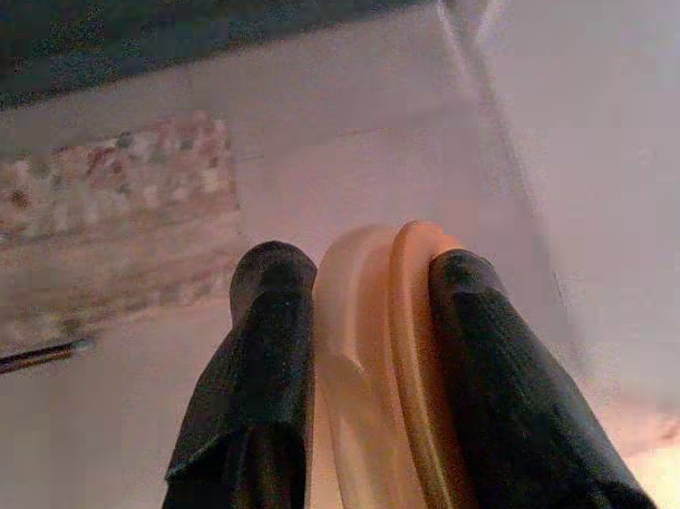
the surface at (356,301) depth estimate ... 0.078 m.
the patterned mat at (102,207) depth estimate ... 0.732 m.
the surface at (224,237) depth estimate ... 0.719 m.
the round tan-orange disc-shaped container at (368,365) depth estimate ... 0.069 m.
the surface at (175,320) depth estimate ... 0.703 m.
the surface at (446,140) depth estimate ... 0.744 m.
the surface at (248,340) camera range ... 0.063 m.
